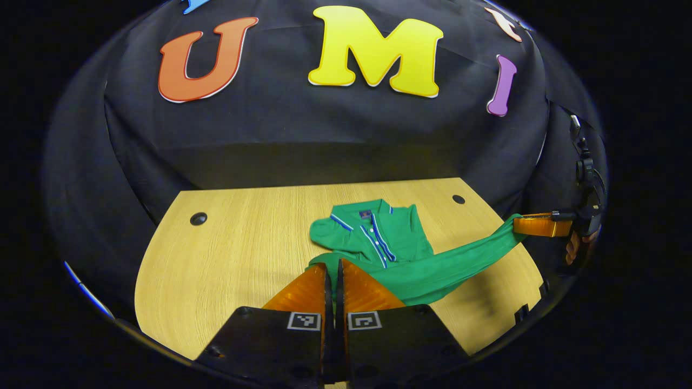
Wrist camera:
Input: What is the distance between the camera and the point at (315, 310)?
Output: 3.0 inches
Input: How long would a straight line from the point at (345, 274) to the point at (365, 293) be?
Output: 1.2 inches
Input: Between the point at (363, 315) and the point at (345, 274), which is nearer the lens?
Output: the point at (363, 315)
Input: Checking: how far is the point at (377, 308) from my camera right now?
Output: 3.1 inches
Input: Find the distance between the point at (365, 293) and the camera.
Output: 3.7 inches
